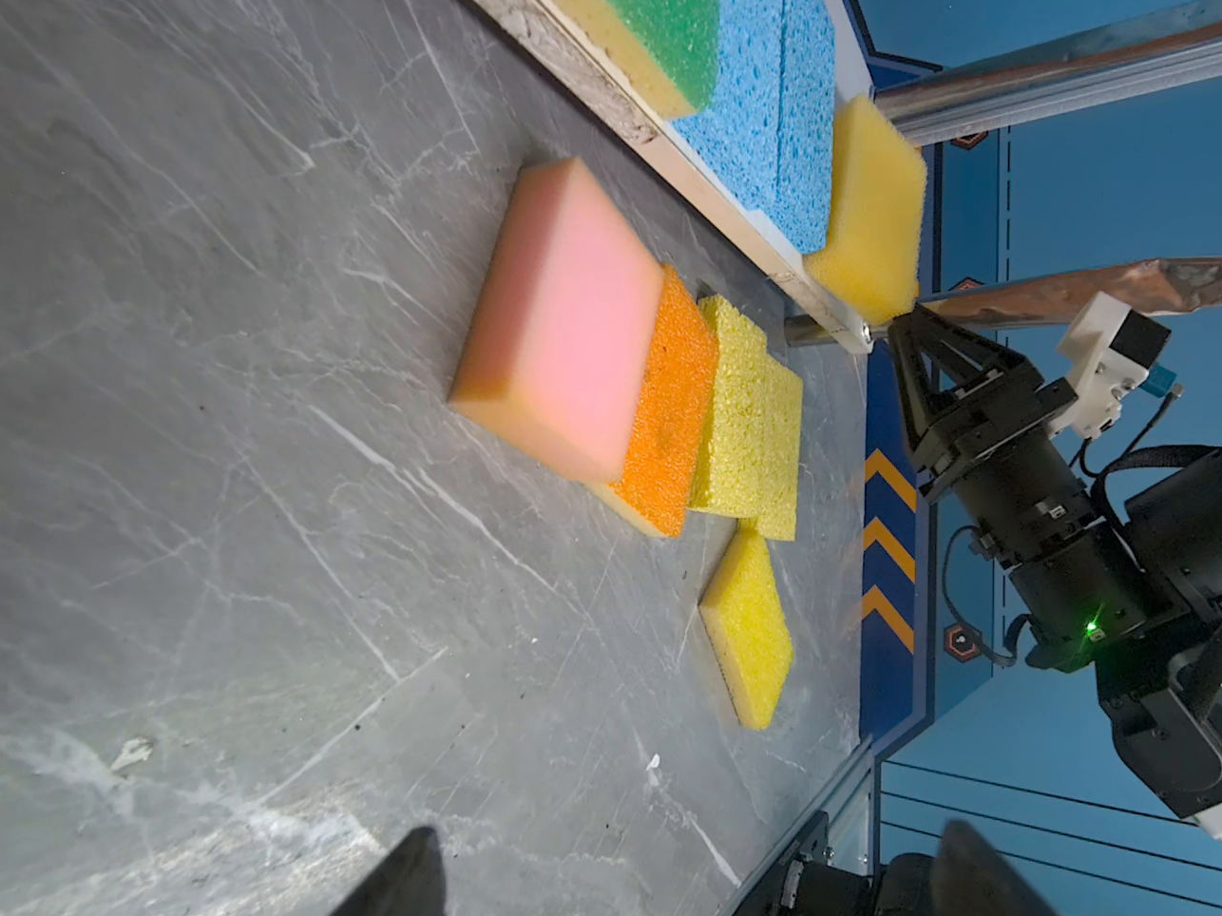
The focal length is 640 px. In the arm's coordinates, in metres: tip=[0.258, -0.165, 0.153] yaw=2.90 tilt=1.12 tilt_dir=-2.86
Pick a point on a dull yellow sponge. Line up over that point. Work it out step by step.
Dull yellow sponge: pixel (731, 462)
Where the gripper would land: (190, 713)
Gap right in the picture ≈ 0.281 m
Gap up in the picture ≈ 0.071 m
Picture right, in the arm's axes = (cos(yaw), sin(yaw)) = (cos(2.90), sin(2.90)) = (-0.971, 0.239)
Picture up, in the arm's axes = (-sin(yaw), cos(yaw)) = (-0.239, -0.971)
Move = gap right · picture right + gap up · picture up = 0.281 · (-0.971, 0.239) + 0.071 · (-0.239, -0.971) = (-0.290, -0.002) m
New position = tip + move = (0.258, -0.165) + (-0.290, -0.002) = (-0.032, -0.167) m
Distance to move = √((-0.290)² + (-0.002)²) = 0.290 m
Lined up before the move (within 0.02 m)? 0.290 ≥ 0.02, so no
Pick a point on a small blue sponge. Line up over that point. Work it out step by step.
Small blue sponge: pixel (731, 133)
Where the gripper would land: (190, 713)
Gap right in the picture ≈ 0.144 m
Gap up in the picture ≈ 0.183 m
Picture right, in the arm's axes = (cos(yaw), sin(yaw)) = (cos(2.90), sin(2.90)) = (-0.971, 0.239)
Picture up, in the arm's axes = (-sin(yaw), cos(yaw)) = (-0.239, -0.971)
Move = gap right · picture right + gap up · picture up = 0.144 · (-0.971, 0.239) + 0.183 · (-0.239, -0.971) = (-0.184, -0.143) m
New position = tip + move = (0.258, -0.165) + (-0.184, -0.143) = (0.074, -0.308) m
Distance to move = √((-0.184)² + (-0.143)²) = 0.233 m
Lined up before the move (within 0.02 m)? 0.233 ≥ 0.02, so no
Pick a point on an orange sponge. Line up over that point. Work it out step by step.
Orange sponge: pixel (649, 497)
Where the gripper would land: (190, 713)
Gap right in the picture ≈ 0.183 m
Gap up in the picture ≈ 0.050 m
Picture right, in the arm's axes = (cos(yaw), sin(yaw)) = (cos(2.90), sin(2.90)) = (-0.971, 0.239)
Picture up, in the arm's axes = (-sin(yaw), cos(yaw)) = (-0.239, -0.971)
Move = gap right · picture right + gap up · picture up = 0.183 · (-0.971, 0.239) + 0.050 · (-0.239, -0.971) = (-0.190, -0.005) m
New position = tip + move = (0.258, -0.165) + (-0.190, -0.005) = (0.068, -0.170) m
Distance to move = √((-0.190)² + (-0.005)²) = 0.190 m
Lined up before the move (within 0.02 m)? 0.190 ≥ 0.02, so no
